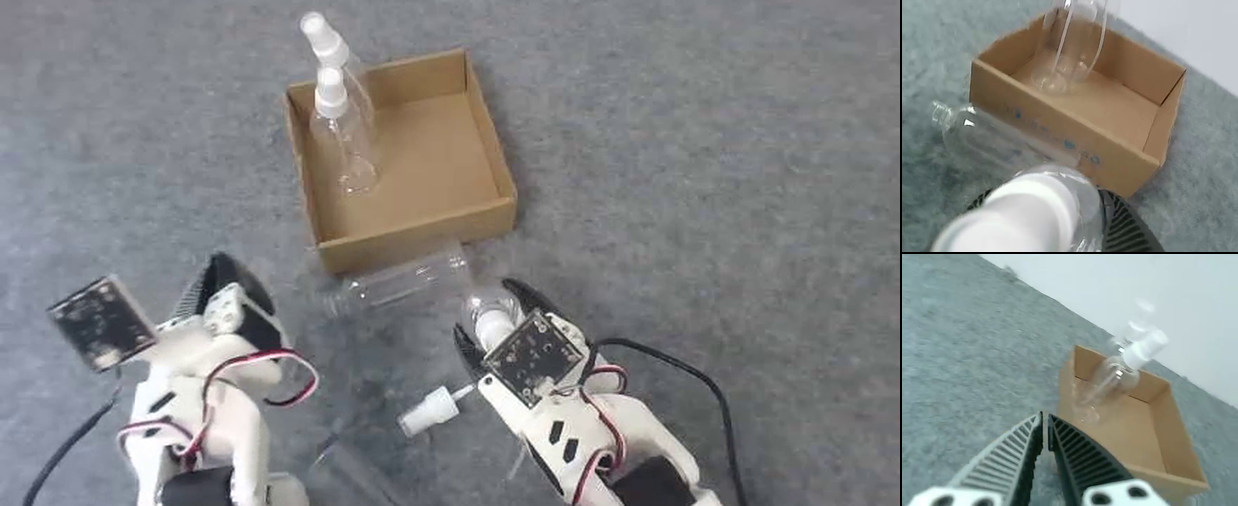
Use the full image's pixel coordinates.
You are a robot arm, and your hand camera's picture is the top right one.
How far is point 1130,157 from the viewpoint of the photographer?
0.745ft

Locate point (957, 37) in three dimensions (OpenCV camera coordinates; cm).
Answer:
(-12.2, -9.6, 32.1)

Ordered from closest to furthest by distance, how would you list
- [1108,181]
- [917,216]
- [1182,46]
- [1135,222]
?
[1135,222], [917,216], [1108,181], [1182,46]

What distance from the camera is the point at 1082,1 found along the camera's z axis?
27.9 cm

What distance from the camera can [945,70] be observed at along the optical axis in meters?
0.282

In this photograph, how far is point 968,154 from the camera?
22.7 centimetres

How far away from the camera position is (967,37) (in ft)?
1.068

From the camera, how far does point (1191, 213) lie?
0.917 feet

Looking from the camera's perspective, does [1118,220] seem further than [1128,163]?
No

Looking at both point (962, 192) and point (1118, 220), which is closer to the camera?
point (1118, 220)

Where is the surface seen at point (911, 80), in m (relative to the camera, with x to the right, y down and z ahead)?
(-0.141, -0.041, 0.259)

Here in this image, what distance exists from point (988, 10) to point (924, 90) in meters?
0.160

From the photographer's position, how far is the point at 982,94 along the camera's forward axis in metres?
0.253

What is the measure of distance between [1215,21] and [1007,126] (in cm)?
32.9

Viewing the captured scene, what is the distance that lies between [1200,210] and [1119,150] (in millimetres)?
119

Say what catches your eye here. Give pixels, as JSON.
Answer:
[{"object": "capped bottle", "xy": [1041, 220]}]

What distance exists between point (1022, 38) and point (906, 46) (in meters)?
0.115

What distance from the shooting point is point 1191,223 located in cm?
27.3
